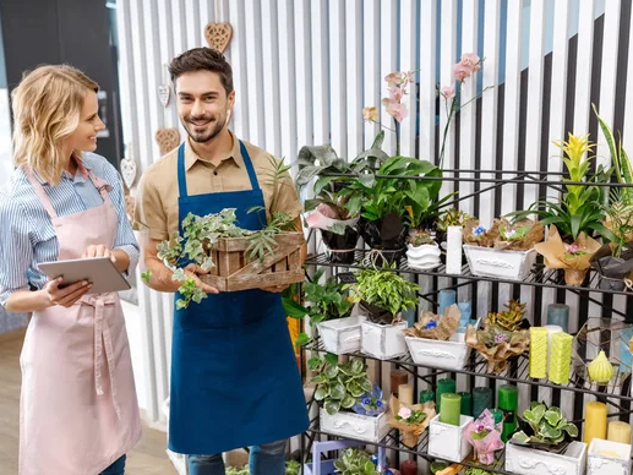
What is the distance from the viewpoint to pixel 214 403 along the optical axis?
243 cm

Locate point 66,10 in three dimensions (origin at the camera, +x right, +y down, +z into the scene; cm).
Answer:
(-178, -162, 531)

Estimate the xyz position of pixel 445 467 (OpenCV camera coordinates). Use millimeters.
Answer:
(490, 876, 2815)

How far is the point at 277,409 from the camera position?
8.11 feet

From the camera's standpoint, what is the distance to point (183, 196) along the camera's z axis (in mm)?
2322

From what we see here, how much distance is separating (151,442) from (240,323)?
5.08 feet

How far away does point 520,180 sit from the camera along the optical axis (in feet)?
7.67

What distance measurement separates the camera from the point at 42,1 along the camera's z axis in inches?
205

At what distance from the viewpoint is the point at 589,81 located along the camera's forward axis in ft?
8.14

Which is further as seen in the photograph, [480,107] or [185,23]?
[185,23]

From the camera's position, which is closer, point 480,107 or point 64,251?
point 64,251

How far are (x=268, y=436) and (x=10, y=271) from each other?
0.97 meters

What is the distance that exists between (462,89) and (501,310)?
84 centimetres

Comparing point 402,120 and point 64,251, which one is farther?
point 402,120

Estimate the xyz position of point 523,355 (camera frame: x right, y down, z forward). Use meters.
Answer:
(0.72, 0.41, 2.57)

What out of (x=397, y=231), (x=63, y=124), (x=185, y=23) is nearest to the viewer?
(x=63, y=124)

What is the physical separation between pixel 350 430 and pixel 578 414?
2.79ft

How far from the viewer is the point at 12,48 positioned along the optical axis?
5.04 m

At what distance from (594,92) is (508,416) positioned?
118 cm

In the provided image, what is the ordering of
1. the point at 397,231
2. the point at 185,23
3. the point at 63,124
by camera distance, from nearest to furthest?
the point at 63,124
the point at 397,231
the point at 185,23

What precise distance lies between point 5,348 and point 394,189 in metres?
3.64

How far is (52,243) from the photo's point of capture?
86.5 inches

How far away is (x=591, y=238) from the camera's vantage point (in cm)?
240
